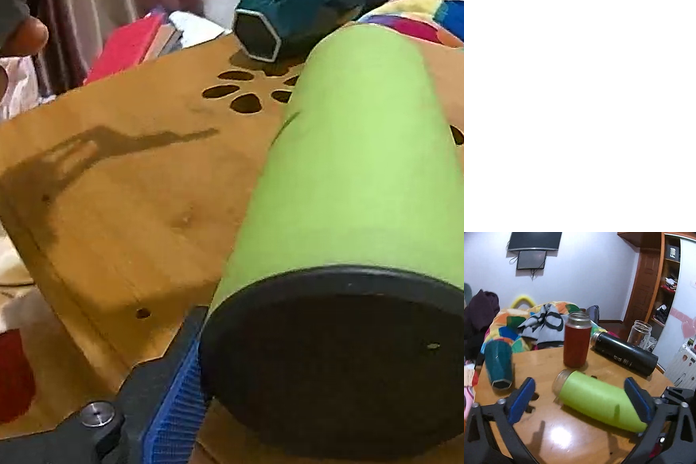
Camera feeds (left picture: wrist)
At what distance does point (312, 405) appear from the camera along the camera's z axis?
0.103 metres

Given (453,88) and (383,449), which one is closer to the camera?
(383,449)

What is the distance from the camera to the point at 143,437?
0.079 metres

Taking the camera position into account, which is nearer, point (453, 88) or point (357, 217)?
point (357, 217)

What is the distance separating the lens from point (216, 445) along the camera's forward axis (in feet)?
0.415

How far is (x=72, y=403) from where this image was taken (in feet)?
0.721

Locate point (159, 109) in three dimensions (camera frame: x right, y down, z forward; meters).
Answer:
(-0.047, -0.074, 0.297)

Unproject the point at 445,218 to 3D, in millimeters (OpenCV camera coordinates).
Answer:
(45, -3, 98)

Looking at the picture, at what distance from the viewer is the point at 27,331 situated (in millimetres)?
273

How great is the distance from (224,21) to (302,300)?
1.091m

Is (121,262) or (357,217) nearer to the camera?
(357,217)

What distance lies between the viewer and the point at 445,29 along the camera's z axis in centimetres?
63.6

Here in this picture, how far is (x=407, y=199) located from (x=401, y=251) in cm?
1.9

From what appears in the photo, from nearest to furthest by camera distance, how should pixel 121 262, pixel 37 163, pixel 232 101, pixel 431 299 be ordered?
pixel 431 299 < pixel 121 262 < pixel 37 163 < pixel 232 101

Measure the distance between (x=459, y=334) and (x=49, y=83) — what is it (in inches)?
77.81

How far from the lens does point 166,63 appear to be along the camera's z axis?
1.215ft

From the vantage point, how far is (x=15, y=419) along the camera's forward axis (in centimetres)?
21.8

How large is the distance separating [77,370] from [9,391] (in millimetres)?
42

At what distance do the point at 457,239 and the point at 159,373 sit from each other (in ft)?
0.221

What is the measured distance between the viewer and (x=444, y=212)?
0.100 metres

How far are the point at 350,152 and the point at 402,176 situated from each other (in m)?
0.016

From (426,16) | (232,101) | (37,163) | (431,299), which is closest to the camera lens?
(431,299)

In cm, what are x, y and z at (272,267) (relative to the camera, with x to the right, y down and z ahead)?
(0.8, 0.7, 9.3)
